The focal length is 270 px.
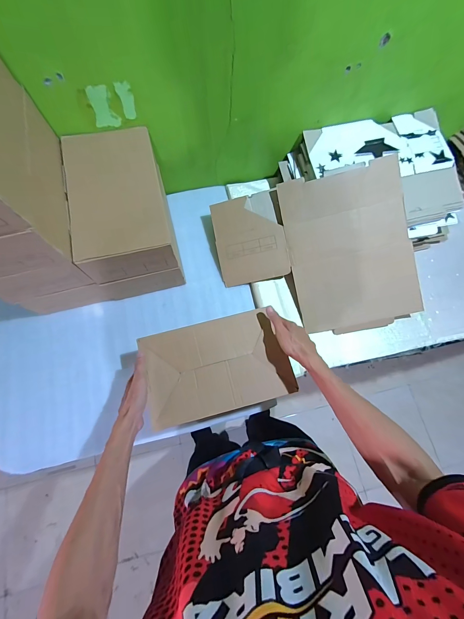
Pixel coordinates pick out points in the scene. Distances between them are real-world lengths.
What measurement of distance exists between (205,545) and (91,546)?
15.4cm

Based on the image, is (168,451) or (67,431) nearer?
(67,431)

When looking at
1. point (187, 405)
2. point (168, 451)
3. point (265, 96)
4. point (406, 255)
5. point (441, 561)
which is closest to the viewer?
point (441, 561)

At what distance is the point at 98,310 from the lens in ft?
2.45

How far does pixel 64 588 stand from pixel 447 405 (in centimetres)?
179.5

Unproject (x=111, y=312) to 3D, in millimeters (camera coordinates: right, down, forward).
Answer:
(-330, 8, 744)

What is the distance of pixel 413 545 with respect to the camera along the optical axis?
265 mm

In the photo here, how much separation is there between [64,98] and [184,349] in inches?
22.16

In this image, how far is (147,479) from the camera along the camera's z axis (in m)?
1.33

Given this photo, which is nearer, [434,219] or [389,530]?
[389,530]

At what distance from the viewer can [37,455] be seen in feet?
2.08

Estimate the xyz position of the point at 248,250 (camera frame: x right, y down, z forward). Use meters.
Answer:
(0.047, -0.165, 0.758)

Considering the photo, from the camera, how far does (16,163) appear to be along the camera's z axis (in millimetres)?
429

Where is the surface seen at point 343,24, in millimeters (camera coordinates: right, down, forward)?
(219, -557, 533)

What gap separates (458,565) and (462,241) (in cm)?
90.0

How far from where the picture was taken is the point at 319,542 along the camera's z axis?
0.851ft

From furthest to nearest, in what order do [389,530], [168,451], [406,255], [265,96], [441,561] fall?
[168,451]
[406,255]
[265,96]
[389,530]
[441,561]

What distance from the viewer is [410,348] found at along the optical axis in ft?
2.45

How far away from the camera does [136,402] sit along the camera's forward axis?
1.669 feet

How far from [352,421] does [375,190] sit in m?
0.58

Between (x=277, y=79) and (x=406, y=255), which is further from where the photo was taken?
(x=406, y=255)

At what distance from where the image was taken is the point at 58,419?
0.66 meters

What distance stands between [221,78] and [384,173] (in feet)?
1.48
